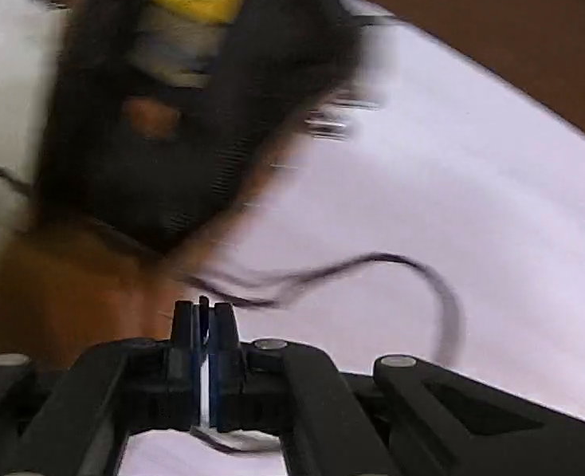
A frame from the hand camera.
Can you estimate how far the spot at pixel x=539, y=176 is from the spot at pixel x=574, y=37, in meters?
1.412 m.
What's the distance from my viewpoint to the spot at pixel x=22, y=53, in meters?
0.354 m.
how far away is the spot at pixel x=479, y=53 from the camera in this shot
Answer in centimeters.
142.6 cm.
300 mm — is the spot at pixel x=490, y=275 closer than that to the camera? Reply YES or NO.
NO.
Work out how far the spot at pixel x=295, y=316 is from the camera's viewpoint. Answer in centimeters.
37.1 cm.
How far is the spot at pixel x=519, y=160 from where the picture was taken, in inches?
17.9 in.
